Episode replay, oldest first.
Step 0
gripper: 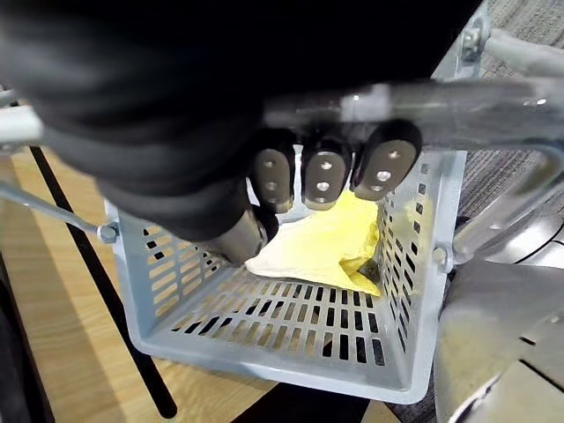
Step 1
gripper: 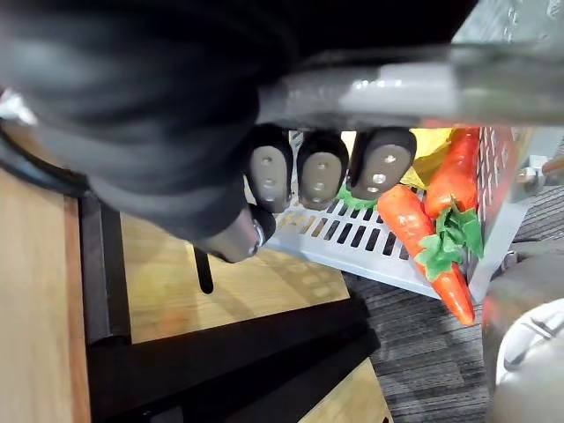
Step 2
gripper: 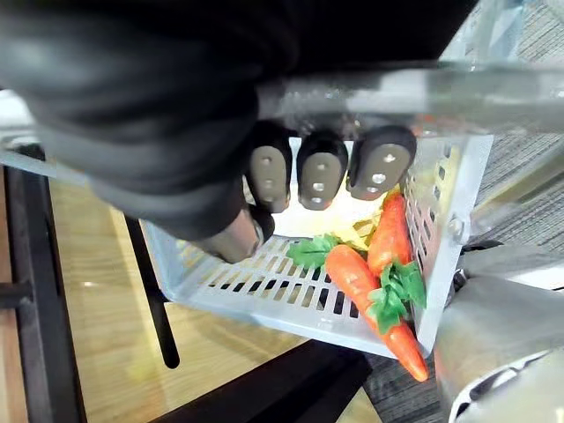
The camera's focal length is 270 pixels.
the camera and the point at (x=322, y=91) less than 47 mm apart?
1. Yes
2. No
2
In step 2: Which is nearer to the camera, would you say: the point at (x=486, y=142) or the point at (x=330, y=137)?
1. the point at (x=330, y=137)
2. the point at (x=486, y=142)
1
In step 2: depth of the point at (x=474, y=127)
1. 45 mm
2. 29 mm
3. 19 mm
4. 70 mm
4
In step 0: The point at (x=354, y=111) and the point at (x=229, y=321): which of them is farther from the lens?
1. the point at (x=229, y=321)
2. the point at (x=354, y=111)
1
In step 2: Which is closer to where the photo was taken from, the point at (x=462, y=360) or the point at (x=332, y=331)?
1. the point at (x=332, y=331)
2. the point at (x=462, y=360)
2
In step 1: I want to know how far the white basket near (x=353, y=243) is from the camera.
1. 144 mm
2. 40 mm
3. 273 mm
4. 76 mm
3
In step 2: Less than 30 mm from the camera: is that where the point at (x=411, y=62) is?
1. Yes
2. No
2
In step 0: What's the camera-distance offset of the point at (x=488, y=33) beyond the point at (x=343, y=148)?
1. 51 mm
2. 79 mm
1
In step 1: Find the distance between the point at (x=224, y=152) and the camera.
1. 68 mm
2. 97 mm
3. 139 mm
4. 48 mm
1
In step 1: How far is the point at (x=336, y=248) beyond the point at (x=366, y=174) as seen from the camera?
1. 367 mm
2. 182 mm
2
